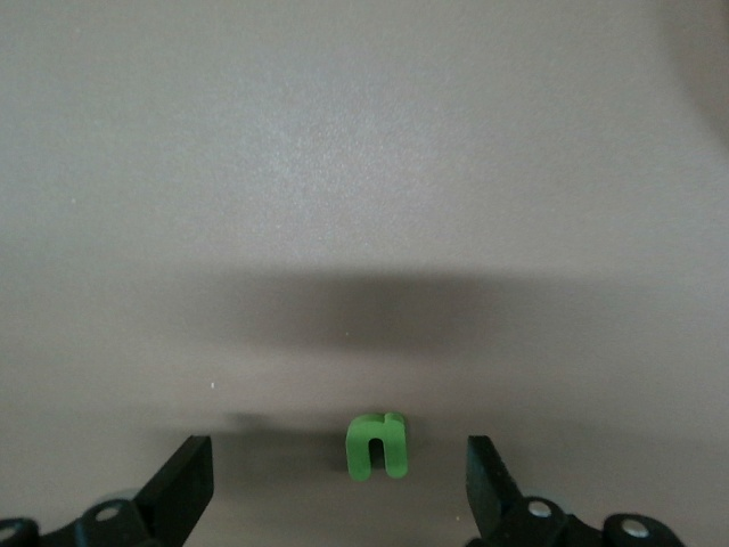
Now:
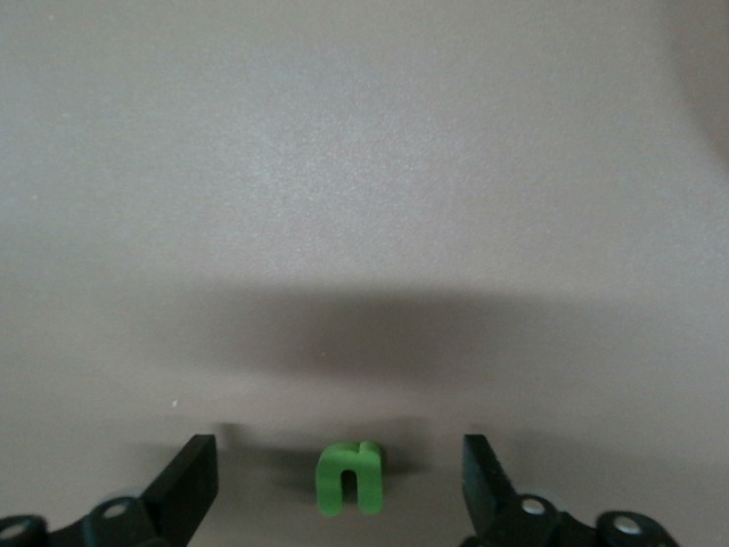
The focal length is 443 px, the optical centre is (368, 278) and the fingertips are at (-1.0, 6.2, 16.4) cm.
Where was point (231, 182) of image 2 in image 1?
[254, 178]
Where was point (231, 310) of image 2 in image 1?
[260, 297]
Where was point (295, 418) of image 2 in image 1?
[324, 394]
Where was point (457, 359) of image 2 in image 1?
[471, 333]
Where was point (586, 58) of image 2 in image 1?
[583, 43]
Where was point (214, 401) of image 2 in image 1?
[248, 382]
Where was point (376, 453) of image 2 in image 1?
[400, 422]
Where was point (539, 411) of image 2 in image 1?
[549, 379]
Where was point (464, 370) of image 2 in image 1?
[478, 343]
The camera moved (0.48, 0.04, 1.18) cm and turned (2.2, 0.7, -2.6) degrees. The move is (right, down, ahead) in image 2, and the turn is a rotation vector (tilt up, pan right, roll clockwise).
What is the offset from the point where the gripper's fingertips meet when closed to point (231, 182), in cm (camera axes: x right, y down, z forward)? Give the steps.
In image 1: (254, 178)
Lens distortion: small
Corrected for the turn = (254, 178) rotated by (-2.2, -0.7, 2.6) degrees = (253, 190)
Disparity in x = 253 - 231 = 22 px
Pixels from centre = 253 - 368 = -115 px
Depth = (focal length × move right - pixels from centre × move ahead) / disparity = (443 × 0.48 - (-115) × 1.18) / 22 = (212.64 - (-135.7)) / 22 = 348.34 / 22 = 15.8 cm
Right of the camera = (x - centre x) × depth / focal length = (231 - 368) × 15.8 / 443 = -4.9 cm
Down from the camera = (y - centre y) × depth / focal length = (182 - 278) × 15.8 / 443 = -3.4 cm
From the fingertips = (right, down, depth) - fingertips = (-4.9, -3.4, 15.8) - (-1.0, 6.2, 16.4) = (-3.9, -9.6, -0.6) cm
Is that point where the fingertips would close? no
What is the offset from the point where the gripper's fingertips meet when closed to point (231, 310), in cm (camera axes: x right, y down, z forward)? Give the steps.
In image 1: (260, 297)
Lens distortion: small
Corrected for the turn = (260, 297) rotated by (-2.2, -0.7, 2.6) degrees = (253, 309)
Disparity in x = 253 - 231 = 22 px
Pixels from centre = 253 - 368 = -115 px
Depth = (focal length × move right - pixels from centre × move ahead) / disparity = (443 × 0.48 - (-115) × 1.18) / 22 = (212.64 - (-135.7)) / 22 = 348.34 / 22 = 15.8 cm
Right of the camera = (x - centre x) × depth / focal length = (231 - 368) × 15.8 / 443 = -4.9 cm
Down from the camera = (y - centre y) × depth / focal length = (310 - 278) × 15.8 / 443 = 1.1 cm
From the fingertips = (right, down, depth) - fingertips = (-4.9, 1.1, 15.8) - (-1.0, 6.2, 16.4) = (-3.9, -5.1, -0.6) cm
Is that point where the fingertips would close? no
